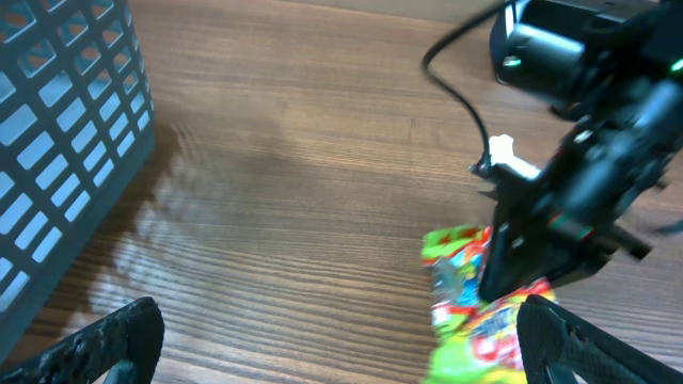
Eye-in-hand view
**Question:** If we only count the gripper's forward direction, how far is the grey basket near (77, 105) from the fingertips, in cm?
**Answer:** 17.7 centimetres.

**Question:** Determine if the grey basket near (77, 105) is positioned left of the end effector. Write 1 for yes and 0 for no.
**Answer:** 1

